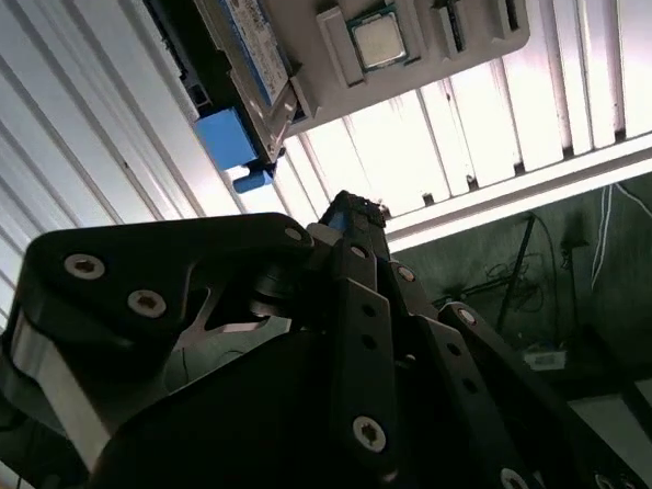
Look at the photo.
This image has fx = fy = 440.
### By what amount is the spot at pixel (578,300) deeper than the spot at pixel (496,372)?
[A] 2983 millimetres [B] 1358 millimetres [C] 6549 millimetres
B

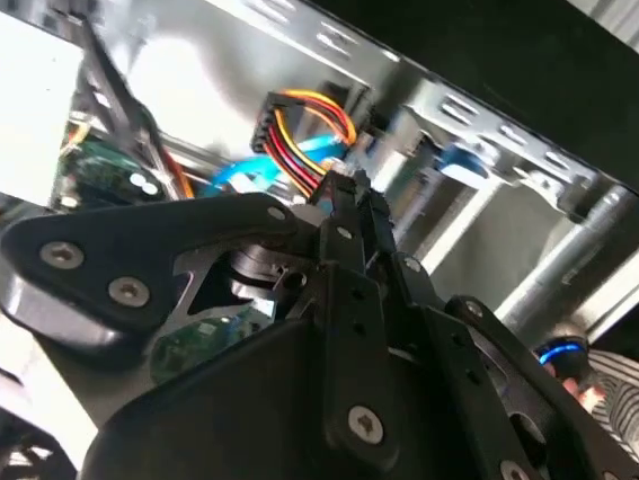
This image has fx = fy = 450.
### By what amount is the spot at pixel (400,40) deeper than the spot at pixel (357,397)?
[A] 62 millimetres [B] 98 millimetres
A

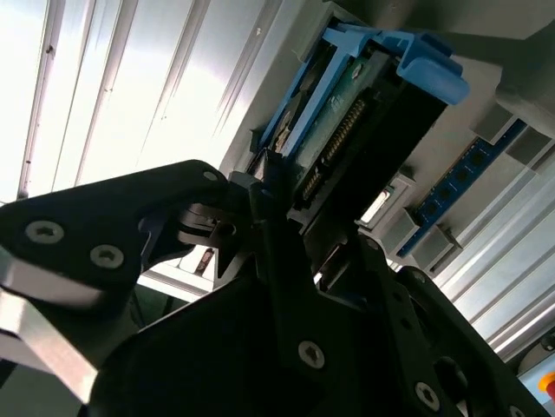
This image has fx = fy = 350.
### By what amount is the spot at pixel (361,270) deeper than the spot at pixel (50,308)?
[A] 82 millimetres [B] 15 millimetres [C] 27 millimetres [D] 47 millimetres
D

